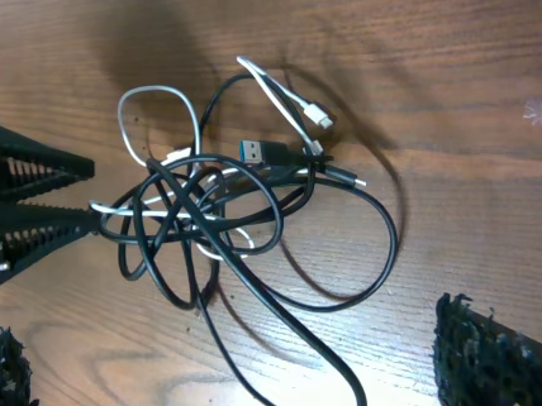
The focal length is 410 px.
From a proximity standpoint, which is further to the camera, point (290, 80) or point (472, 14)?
point (290, 80)

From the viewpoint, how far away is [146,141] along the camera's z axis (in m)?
0.388

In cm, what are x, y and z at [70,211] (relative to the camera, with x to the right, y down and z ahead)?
(-12.4, 0.5, 24.0)

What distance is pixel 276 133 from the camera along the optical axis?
0.336m

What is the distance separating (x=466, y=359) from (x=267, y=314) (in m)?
0.264

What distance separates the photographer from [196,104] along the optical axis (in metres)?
0.366

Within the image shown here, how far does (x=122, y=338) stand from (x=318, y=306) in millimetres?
214

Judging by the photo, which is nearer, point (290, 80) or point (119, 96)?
point (290, 80)

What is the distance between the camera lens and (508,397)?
7.1 cm

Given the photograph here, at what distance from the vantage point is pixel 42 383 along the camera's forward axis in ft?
1.497

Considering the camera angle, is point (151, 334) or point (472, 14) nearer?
point (472, 14)

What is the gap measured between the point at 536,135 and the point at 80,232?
288 millimetres

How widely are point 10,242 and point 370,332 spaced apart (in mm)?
254

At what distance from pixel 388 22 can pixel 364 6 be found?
0.072 ft

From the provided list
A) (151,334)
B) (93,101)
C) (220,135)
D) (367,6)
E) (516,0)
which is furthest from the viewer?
(93,101)

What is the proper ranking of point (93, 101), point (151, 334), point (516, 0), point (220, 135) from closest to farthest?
point (516, 0)
point (220, 135)
point (151, 334)
point (93, 101)

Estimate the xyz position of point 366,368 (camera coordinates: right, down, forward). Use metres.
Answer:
(0.069, 0.121, 0.309)

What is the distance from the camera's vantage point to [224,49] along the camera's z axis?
1.161 feet

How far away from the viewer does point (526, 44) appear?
272 millimetres

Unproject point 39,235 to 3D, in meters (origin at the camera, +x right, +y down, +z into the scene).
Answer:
(-0.147, 0.021, 0.245)

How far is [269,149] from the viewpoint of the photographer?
281 mm

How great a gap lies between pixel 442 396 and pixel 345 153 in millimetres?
239

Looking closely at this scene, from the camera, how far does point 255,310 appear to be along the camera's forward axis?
34.4cm
